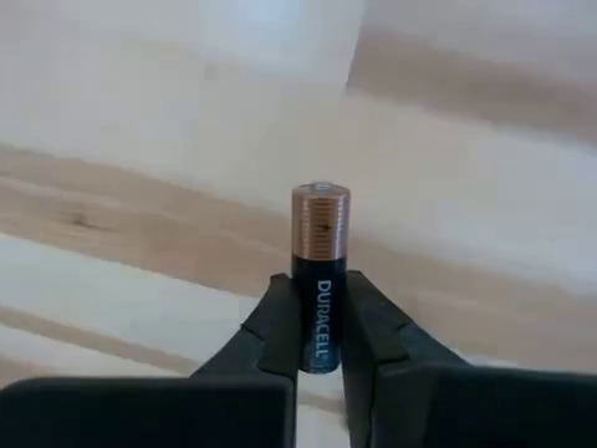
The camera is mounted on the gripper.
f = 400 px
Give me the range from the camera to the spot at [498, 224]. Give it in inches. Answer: About 6.7 in from the camera.
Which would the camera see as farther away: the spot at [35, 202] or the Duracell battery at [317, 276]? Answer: That's the spot at [35, 202].
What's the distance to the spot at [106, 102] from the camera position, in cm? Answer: 15.2 cm or so.
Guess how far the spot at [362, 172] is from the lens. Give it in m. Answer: It's 0.163 m away.
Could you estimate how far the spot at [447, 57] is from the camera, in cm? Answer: Depth: 15.6 cm.
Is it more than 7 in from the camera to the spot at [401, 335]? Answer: Nope.
